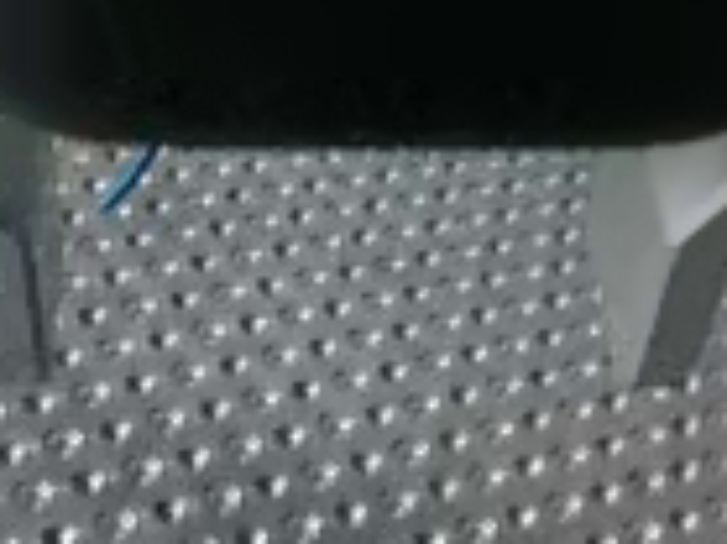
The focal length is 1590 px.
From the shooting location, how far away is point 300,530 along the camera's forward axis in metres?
0.377

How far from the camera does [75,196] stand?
46.1cm

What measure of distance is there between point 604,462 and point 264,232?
0.120 meters

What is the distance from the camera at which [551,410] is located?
1.436 ft

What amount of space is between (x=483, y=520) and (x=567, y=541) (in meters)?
0.021

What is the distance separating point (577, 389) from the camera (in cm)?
45.0

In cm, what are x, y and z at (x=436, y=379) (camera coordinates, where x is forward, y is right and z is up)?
(43.6, 2.0, -2.9)

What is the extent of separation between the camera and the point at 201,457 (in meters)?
0.387

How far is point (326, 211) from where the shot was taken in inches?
19.37

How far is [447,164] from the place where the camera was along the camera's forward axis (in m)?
0.535

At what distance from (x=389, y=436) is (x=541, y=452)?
0.041m

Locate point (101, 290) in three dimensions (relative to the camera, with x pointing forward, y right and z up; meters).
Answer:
(0.428, -0.071, -0.005)

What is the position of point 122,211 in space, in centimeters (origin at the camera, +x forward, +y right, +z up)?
(46.1, -7.0, 1.8)

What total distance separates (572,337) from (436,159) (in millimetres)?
93

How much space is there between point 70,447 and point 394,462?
0.082 metres

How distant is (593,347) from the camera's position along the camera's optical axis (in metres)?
0.468

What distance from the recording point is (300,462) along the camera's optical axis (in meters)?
0.393
